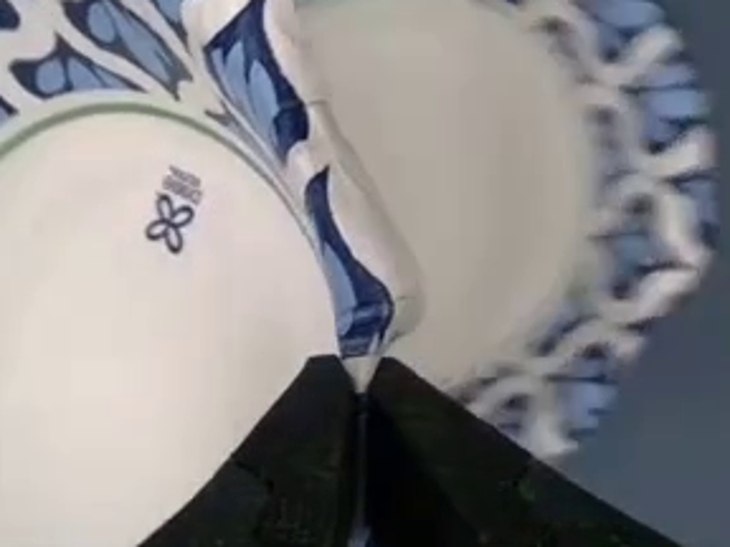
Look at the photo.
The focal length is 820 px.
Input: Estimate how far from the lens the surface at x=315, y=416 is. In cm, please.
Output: 8.6 cm
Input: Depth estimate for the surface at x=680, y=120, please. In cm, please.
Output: 21.5 cm
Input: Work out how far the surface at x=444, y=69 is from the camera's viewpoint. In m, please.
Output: 0.259 m
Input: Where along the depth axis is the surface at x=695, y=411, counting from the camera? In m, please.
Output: 0.276 m
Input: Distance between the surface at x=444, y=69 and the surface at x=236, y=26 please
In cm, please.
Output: 14.6 cm
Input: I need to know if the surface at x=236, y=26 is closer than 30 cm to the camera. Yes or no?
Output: Yes
